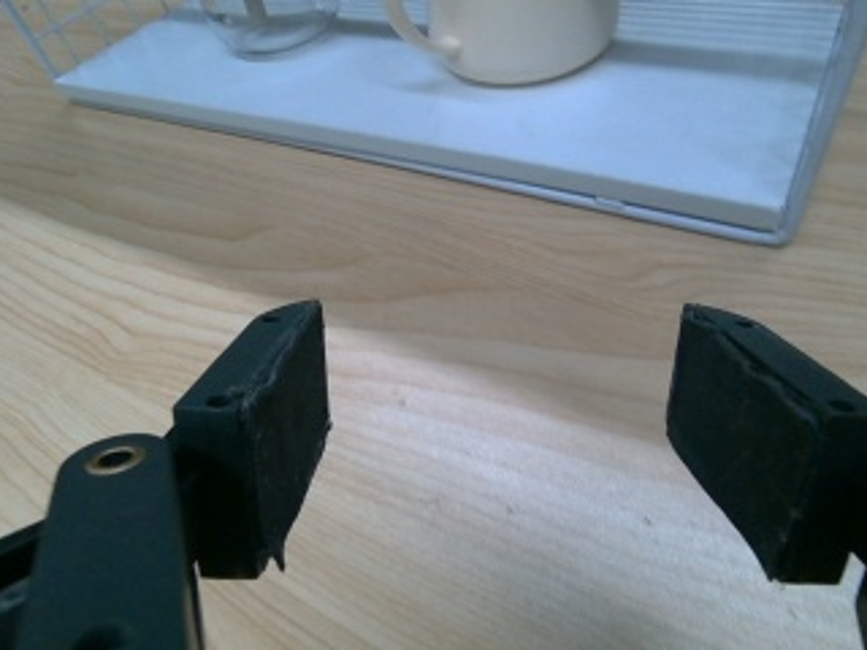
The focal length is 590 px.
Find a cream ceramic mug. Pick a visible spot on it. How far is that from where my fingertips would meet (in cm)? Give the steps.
Where the fingertips would meet: pixel (497, 370), depth ~ 11.2 cm
Cream ceramic mug: pixel (505, 41), depth ~ 23.6 cm
Ahead = object depth - fingertip depth = 23.6 - 11.2 = 12.4 cm
Right of the fingertips ~ 1.3 cm
Down from the fingertips ~ -12.3 cm
Straight-line distance = sqrt(ahead**2 + right**2 + down**2) = sqrt(12.4**2 + 1.3**2 + (-12.3)**2) = 17.5 cm
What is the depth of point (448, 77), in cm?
26.7
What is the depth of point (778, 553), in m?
0.076
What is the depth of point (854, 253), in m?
0.188
